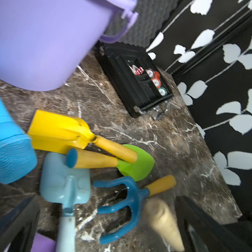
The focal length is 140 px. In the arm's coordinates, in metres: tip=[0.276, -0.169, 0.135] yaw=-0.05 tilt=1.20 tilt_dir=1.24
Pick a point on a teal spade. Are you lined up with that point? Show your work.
Teal spade: pixel (65, 185)
Where the gripper would land if it went straight down: (48, 217)
Error right in the image: about 0.005 m
Error up in the image: about 0.031 m
Image right, in the arm's axes = (cos(yaw), sin(yaw)) = (cos(-0.05), sin(-0.05)) = (0.999, -0.050)
Image up, in the arm's axes = (-sin(yaw), cos(yaw)) = (0.050, 0.999)
Move = error right * image right + error up * image up = 0.005 * (0.999, -0.050) + 0.031 * (0.050, 0.999) = (0.007, 0.031) m
New position = tip + move = (0.276, -0.169) + (0.007, 0.031) = (0.283, -0.138) m
Length of the move = sqrt(0.007^2 + 0.031^2) = 0.032 m
Lined up (within 0.02 m)? 0.032 >= 0.02, so no
